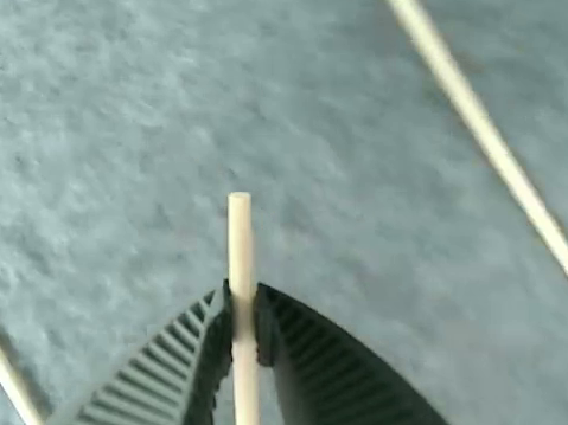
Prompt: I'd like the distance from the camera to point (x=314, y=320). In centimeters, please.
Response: 11.5 centimeters

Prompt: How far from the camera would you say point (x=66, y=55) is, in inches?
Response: 6.3 inches

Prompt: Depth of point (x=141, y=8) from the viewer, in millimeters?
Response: 156 millimeters

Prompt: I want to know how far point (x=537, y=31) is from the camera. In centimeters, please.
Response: 16.6 centimeters

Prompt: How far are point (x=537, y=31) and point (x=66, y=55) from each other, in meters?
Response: 0.143 meters

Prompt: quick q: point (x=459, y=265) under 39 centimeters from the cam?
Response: yes

